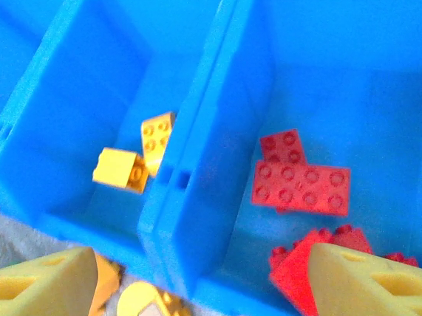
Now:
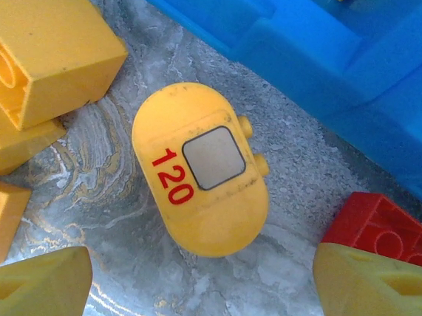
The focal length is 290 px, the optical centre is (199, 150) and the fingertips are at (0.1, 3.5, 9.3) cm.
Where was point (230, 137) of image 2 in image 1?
[156, 308]
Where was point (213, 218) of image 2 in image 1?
out of view
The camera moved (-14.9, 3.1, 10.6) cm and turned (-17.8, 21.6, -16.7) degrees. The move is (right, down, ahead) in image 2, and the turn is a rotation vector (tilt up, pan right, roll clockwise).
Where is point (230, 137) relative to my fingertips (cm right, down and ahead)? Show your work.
Match in image 1: (156, 308)
Lens distortion: small
Without the rotation = (156, 308) rotated by (17.8, -21.6, 16.7) degrees = (9, 185)
Parallax in x = 9 − 230 = -221 px
Pixels from centre = 9 − 199 = -190 px
Depth = (focal length × move right − pixels from centre × move ahead) ÷ parallax = (290 × (-14.9) − (-190) × 10.6) ÷ (-221) = (-4321 − (-2014)) ÷ (-221) = -2307 ÷ (-221) = 10.4 cm
Right of the camera = (x − centre x) × depth ÷ focal length = (230 − 199) × 10.4 ÷ 290 = 1.1 cm
Down from the camera = (y − centre y) × depth ÷ focal length = (137 − 150) × 10.4 ÷ 290 = -0.5 cm
Offset = (right, down, depth) − fingertips = (1.1, -0.5, 10.4) − (0.1, 3.5, 9.3) = (1.0, -4.0, 1.1) cm
Between the fingers? no
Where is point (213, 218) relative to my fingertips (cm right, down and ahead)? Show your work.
Match in image 1: out of view, so can't triangulate
Depth ≈ 10.0 cm
Right of the camera = (x − centre x) × depth ÷ focal length = (213 − 199) × 10.0 ÷ 290 = 0.5 cm
Down from the camera = (y − centre y) × depth ÷ focal length = (218 − 150) × 10.0 ÷ 290 = 2.3 cm
Offset = (right, down, depth) − fingertips = (0.5, 2.3, 10.0) − (0.1, 3.5, 9.3) = (0.4, -1.2, 0.7) cm
Between the fingers? maybe
